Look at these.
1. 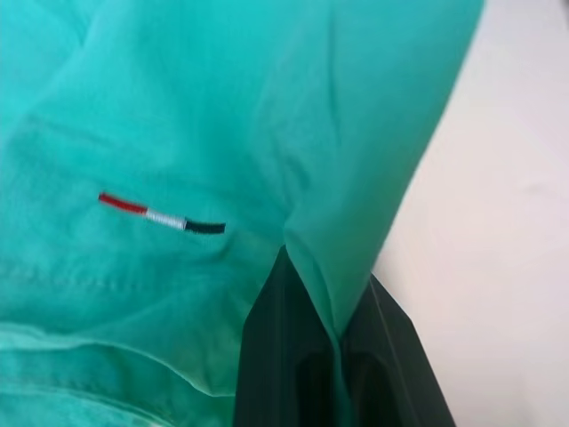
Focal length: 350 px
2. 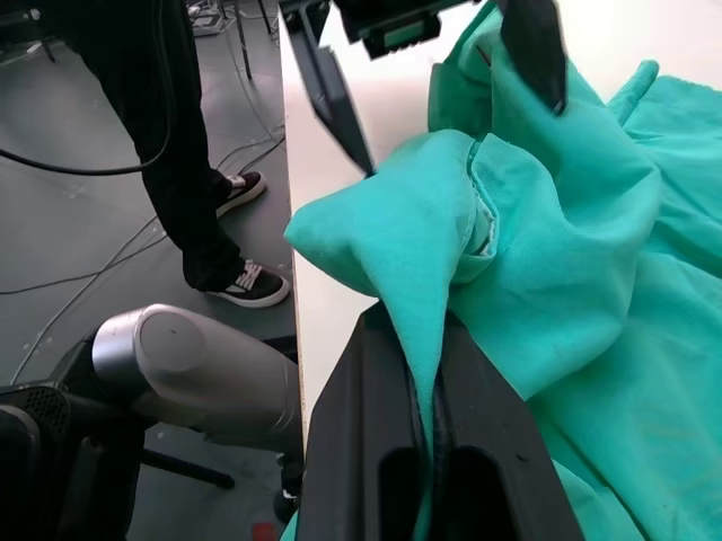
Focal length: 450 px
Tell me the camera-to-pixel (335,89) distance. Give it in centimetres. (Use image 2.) Around 17 cm
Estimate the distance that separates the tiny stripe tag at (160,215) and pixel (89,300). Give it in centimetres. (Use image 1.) Around 3 cm
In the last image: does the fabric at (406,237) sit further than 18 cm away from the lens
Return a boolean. False
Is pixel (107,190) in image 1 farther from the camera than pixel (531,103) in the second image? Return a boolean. False
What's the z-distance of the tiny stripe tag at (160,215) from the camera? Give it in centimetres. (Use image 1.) Around 11 cm
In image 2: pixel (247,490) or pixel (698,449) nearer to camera Pixel (698,449)
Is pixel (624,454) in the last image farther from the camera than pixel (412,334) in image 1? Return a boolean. True
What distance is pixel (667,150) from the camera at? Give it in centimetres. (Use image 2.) Around 21 cm
